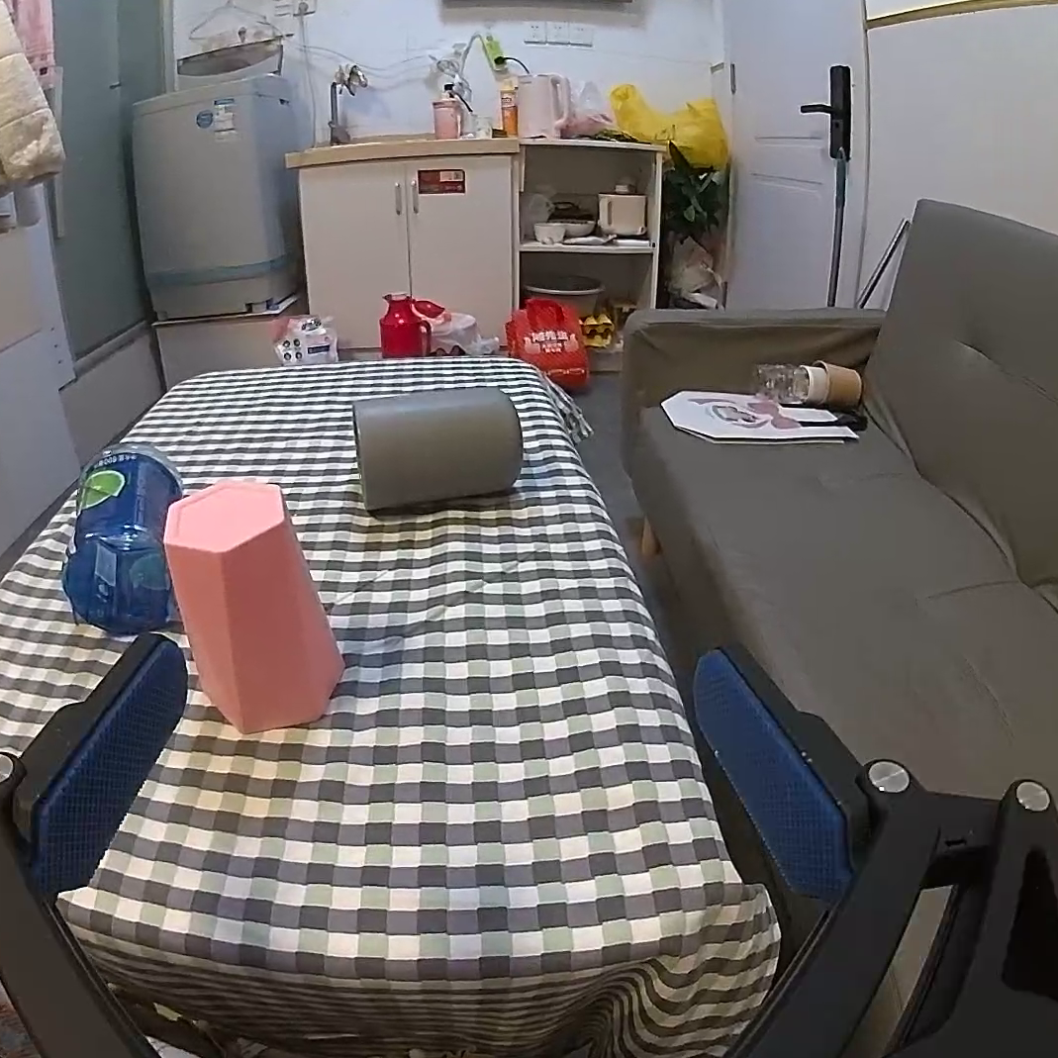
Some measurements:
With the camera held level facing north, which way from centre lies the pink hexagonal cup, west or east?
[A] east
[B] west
B
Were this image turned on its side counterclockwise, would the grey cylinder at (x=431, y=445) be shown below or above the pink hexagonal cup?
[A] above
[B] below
A
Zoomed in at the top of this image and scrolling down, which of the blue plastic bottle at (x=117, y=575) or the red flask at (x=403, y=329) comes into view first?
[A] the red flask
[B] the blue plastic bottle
A
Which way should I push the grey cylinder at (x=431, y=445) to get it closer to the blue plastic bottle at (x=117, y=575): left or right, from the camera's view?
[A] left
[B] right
A
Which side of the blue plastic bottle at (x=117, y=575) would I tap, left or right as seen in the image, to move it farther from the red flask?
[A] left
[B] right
B
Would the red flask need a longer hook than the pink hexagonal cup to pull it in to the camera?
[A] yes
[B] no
A
